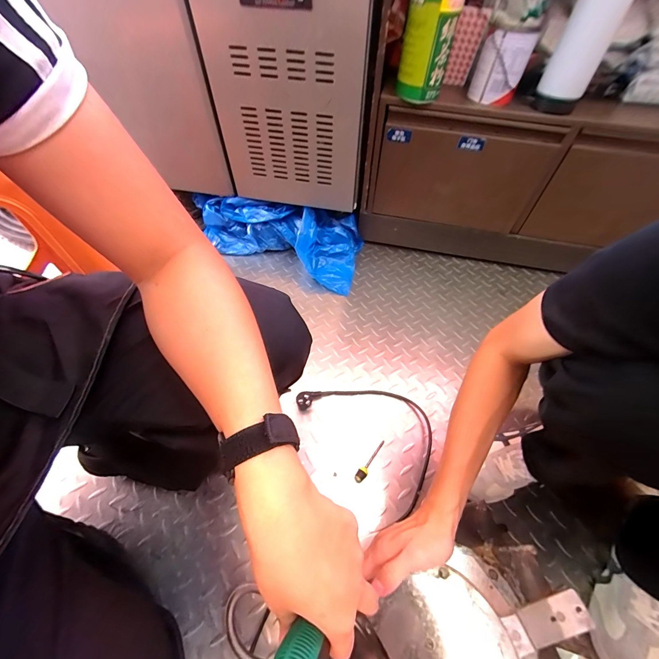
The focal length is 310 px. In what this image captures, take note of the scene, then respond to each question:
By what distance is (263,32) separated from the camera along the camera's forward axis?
22.79 inches

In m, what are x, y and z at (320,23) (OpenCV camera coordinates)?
(-0.016, -0.549, 0.550)

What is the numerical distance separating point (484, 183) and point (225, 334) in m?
0.80

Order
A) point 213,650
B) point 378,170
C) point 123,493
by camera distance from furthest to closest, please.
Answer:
point 378,170 > point 123,493 > point 213,650

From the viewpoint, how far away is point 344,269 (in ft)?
3.07

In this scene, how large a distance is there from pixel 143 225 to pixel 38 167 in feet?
0.20

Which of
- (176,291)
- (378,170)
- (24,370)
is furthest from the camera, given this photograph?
(378,170)

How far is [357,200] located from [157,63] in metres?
0.56

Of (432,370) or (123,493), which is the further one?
(432,370)

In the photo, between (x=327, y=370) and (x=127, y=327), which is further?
(x=327, y=370)

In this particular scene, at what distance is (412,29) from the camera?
576 mm

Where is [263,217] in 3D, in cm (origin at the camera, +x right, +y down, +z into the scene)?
(-19.5, -33.4, 90.9)

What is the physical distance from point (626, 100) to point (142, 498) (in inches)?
51.04

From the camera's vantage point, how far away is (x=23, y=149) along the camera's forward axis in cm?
18.7

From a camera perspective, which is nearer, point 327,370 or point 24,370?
point 24,370

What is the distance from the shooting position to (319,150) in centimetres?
74.0

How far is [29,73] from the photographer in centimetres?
16.7

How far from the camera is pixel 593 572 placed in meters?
0.52

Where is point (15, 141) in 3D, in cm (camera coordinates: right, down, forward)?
(-18.7, -11.2, 18.3)

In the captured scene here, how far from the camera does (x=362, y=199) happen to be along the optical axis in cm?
90.1

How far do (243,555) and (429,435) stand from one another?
41.5cm

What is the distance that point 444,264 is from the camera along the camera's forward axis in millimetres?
956

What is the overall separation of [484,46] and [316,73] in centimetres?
34.6
